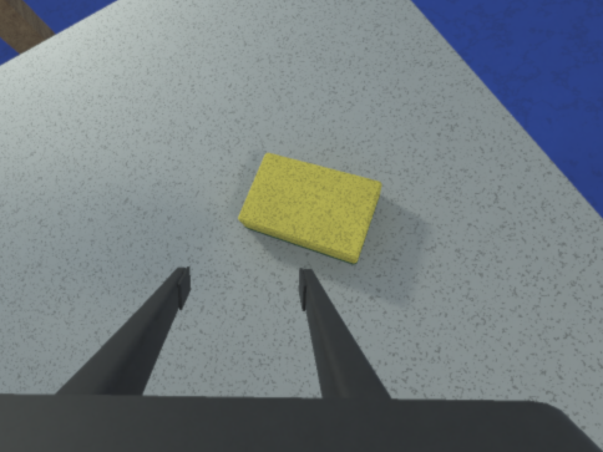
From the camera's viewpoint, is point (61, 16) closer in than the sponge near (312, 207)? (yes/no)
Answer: no
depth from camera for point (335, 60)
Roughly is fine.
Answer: 345 millimeters
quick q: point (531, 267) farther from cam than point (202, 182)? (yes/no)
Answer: no
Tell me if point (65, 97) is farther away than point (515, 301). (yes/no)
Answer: yes
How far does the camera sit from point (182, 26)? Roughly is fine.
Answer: 386 millimeters
